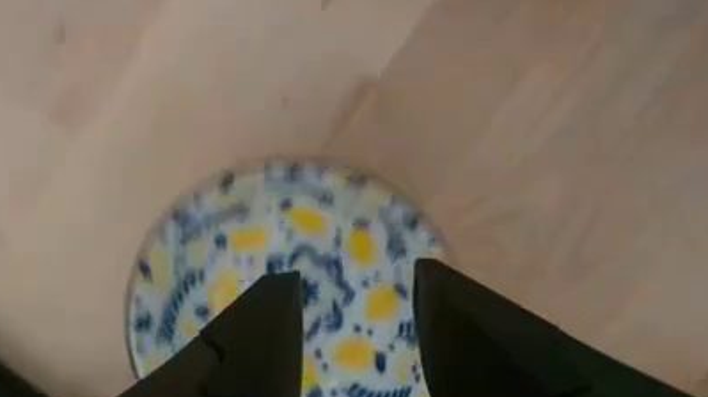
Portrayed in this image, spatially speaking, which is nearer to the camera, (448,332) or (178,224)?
(448,332)

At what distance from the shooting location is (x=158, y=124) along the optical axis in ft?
0.814

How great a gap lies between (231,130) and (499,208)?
12.2cm

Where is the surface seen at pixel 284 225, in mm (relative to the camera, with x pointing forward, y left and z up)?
(252, 31, -12)

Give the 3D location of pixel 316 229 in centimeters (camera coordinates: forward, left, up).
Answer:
(25.2, 1.7, -1.3)

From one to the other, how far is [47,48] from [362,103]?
143 mm

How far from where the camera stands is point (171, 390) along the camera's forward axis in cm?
6.1

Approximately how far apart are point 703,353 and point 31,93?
31.9cm

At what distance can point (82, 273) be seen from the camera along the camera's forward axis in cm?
26.1

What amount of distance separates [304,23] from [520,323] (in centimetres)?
19.0

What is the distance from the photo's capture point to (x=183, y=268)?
25.5 cm

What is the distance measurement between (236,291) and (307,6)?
0.129 metres

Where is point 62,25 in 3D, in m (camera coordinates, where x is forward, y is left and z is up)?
(0.240, 0.129, 0.077)

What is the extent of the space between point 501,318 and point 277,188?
17.8 centimetres

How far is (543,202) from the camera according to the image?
0.843 ft

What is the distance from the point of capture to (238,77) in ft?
0.802

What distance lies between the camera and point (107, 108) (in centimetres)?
24.6

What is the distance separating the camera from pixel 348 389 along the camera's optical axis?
0.259 meters

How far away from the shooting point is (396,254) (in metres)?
0.254

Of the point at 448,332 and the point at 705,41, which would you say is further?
the point at 705,41
